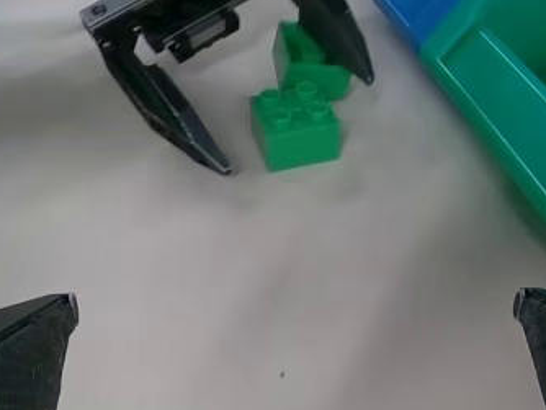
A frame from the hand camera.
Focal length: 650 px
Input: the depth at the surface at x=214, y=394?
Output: Approx. 20.3 centimeters
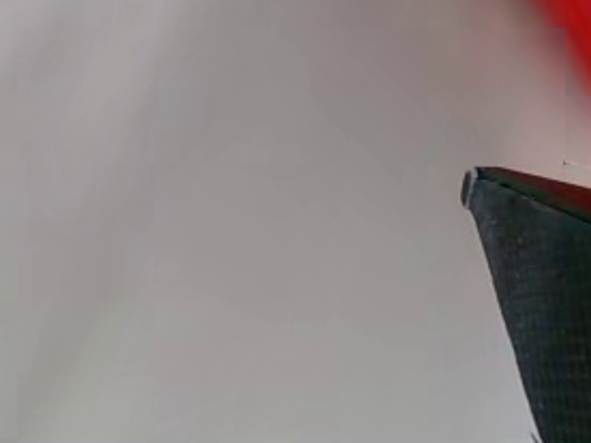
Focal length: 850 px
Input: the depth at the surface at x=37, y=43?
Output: Approx. 18.5 centimeters
